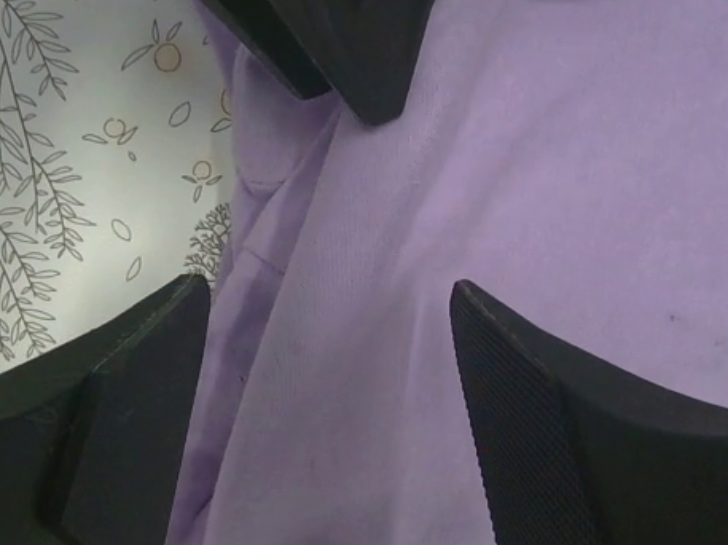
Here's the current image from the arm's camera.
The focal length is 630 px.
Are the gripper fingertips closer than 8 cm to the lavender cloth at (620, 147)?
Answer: No
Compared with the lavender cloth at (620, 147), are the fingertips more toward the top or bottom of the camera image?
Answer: Bottom
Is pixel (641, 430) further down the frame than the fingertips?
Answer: Yes
